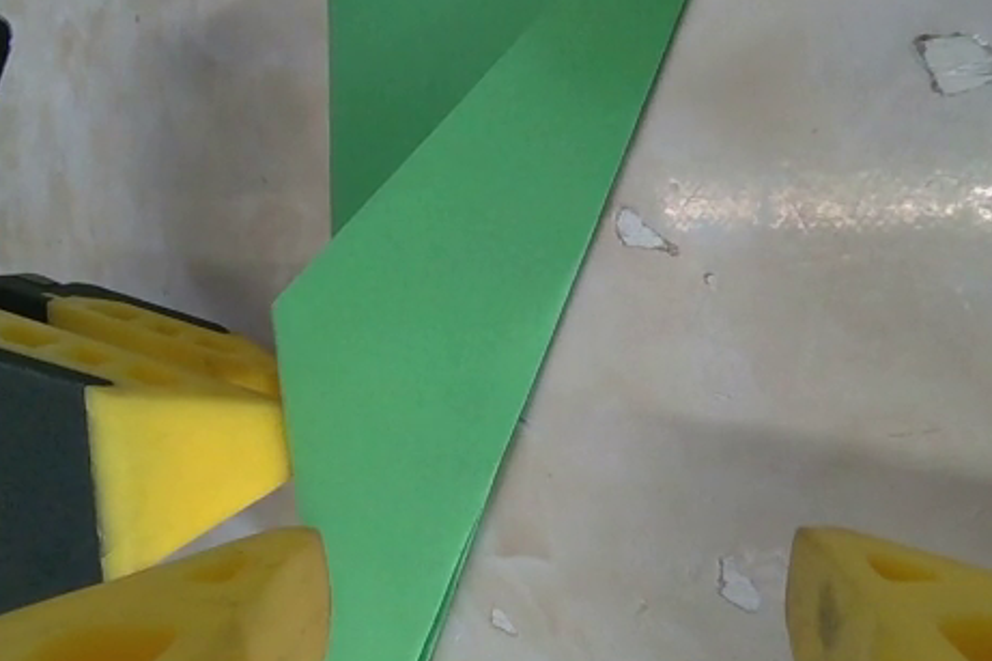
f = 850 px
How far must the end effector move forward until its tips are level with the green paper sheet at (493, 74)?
About 7.0 cm.
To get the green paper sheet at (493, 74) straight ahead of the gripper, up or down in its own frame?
Up.
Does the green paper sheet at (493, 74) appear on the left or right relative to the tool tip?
Left.
